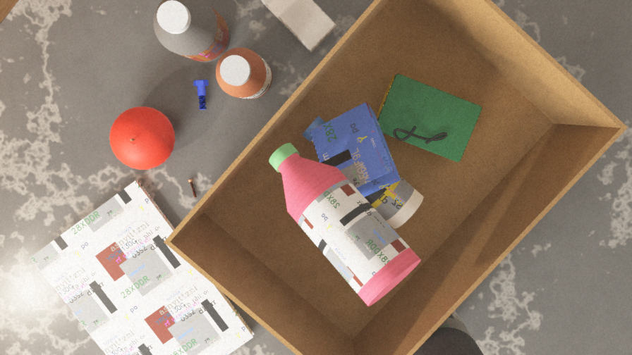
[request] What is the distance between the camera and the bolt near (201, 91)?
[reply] Around 28.7 inches.
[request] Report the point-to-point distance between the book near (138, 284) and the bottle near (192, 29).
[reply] Around 13.3 inches.
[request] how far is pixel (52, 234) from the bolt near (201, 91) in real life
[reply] Around 10.5 inches.
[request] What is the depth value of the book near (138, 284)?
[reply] Around 29.9 inches.
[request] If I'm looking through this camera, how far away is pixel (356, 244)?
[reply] Around 21.8 inches.
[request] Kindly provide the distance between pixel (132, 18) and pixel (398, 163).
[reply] Around 14.6 inches.
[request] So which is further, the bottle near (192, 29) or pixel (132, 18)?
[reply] Pixel (132, 18).
